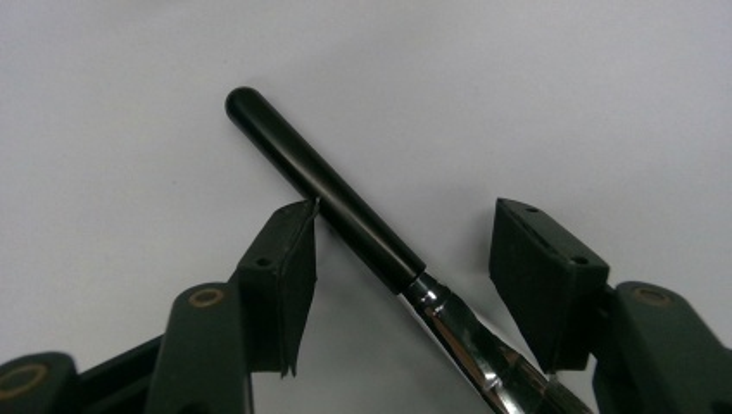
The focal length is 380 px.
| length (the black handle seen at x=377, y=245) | 0.073 m. |
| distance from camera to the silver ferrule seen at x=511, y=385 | 0.094 m. |
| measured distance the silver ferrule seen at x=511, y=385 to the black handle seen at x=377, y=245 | 0.049 m. |
